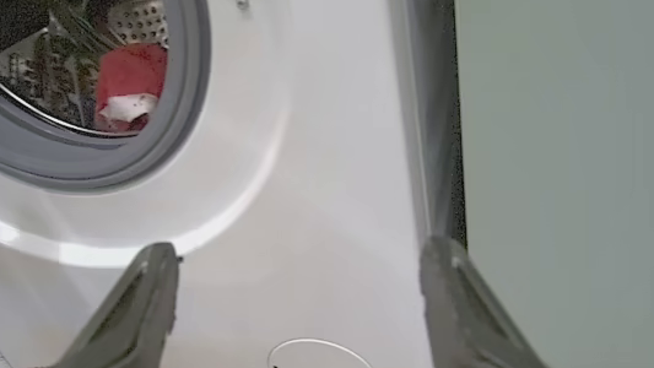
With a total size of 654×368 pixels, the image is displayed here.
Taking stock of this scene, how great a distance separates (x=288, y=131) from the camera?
43.2 centimetres

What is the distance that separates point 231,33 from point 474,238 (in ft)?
0.776

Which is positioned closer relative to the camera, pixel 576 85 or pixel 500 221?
pixel 576 85

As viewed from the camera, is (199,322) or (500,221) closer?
(500,221)

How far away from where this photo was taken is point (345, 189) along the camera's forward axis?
1.491ft

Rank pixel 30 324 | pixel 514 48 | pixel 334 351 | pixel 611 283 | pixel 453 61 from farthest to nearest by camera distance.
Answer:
1. pixel 30 324
2. pixel 334 351
3. pixel 611 283
4. pixel 453 61
5. pixel 514 48

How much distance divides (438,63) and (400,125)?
0.164 feet

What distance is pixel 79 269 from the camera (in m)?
0.582

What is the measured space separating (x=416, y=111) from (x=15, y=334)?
0.553 meters

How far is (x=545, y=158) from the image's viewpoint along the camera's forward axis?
1.350 ft

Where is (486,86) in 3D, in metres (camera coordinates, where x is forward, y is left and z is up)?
(0.389, -0.102, 0.062)

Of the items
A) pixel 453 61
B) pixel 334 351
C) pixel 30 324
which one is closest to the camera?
pixel 453 61

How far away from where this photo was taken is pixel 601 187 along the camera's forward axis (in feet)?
1.370

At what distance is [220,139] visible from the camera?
47.4cm

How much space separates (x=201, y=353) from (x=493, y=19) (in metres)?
0.442

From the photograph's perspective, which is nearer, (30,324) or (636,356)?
(636,356)

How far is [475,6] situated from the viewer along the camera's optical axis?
36.1cm

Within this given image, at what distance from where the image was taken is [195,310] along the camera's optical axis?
1.902 feet

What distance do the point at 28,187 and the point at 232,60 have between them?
0.269 metres

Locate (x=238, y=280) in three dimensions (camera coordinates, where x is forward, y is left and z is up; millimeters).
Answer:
(540, 80, -88)

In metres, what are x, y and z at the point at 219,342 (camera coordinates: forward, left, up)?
(0.604, 0.109, -0.161)

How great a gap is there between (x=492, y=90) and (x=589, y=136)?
0.233 feet

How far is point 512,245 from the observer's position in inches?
18.18
